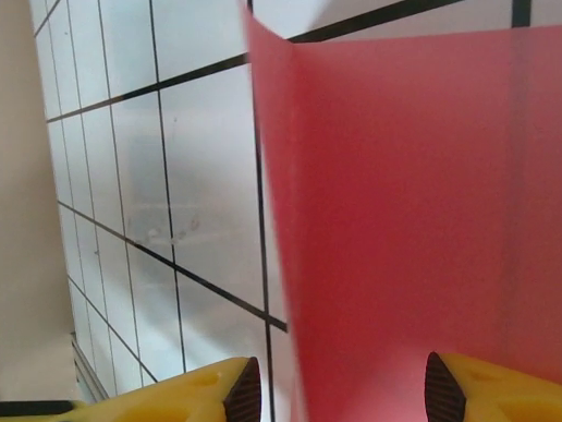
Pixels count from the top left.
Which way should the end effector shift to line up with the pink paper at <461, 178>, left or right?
Right

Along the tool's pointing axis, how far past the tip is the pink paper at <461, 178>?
2.3 centimeters

